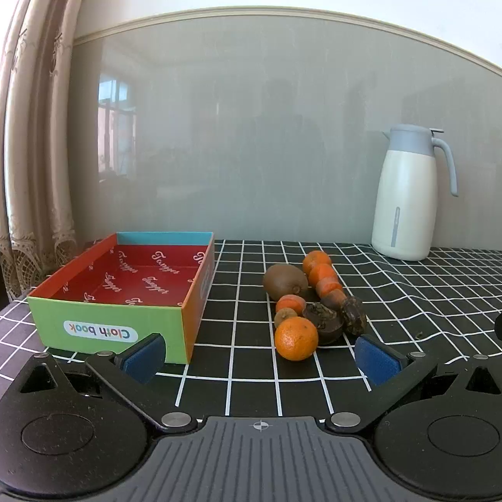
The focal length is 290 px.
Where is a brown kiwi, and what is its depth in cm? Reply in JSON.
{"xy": [285, 282], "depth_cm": 34.1}
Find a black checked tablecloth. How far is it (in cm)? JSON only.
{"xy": [435, 309], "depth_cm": 34.5}
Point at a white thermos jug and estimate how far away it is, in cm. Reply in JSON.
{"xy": [404, 201], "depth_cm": 48.9}
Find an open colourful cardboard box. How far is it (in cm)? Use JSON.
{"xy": [114, 328], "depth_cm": 22.1}
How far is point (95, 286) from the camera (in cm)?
35.9
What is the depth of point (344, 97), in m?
0.538
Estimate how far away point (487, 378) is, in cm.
6.5
